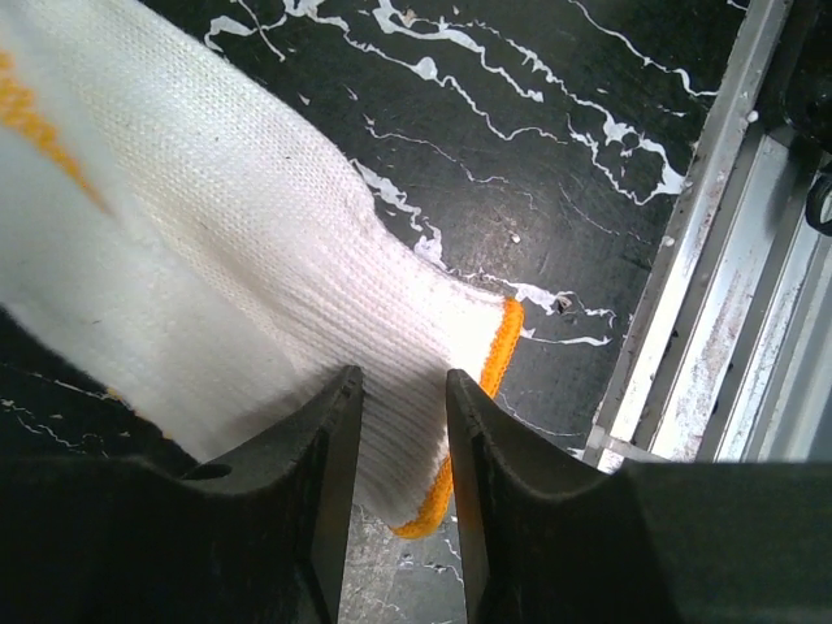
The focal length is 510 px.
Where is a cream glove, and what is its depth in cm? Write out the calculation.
Location: (198, 250)
Opposite edges: (121, 395), (317, 133)
Apparent size = √((317 - 121)² + (395 - 133)²) = 327 px
True size ≈ 8.9 cm
Distance from the camera = focal length × true size / apparent size = 510 × 8.9 / 327 = 13.9 cm
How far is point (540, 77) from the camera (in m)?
0.168
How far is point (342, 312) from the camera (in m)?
0.144
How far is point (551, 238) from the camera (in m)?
0.171
